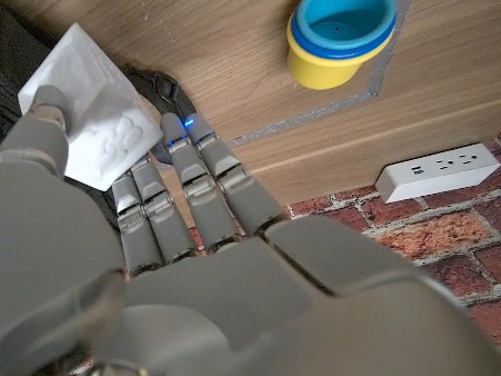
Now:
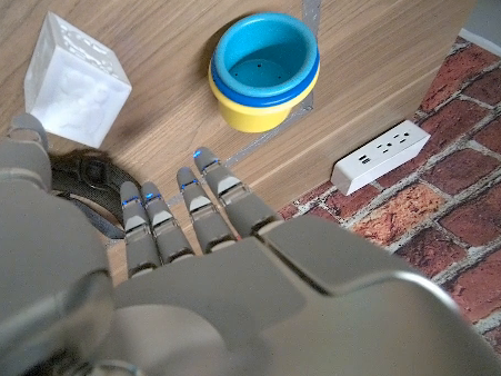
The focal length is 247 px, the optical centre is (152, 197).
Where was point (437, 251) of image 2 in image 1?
[460, 278]
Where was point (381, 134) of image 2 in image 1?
[446, 150]
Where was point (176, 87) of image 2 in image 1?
[255, 31]
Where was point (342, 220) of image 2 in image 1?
[373, 226]
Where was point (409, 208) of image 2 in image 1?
[448, 232]
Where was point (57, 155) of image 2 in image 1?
[144, 64]
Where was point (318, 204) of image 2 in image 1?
[354, 204]
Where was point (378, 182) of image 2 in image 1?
[425, 201]
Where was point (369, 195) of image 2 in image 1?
[410, 210]
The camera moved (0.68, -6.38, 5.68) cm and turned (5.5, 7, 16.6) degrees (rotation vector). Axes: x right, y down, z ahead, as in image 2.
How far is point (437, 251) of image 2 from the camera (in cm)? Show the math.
In image 1: (460, 278)
Lens distortion: small, but non-square pixels can throw off triangulation
Depth by eye ≈ 42.6 cm
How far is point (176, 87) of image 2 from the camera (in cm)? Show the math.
In image 1: (255, 31)
Lens distortion: small, but non-square pixels can throw off triangulation
Depth by eye ≈ 24.3 cm
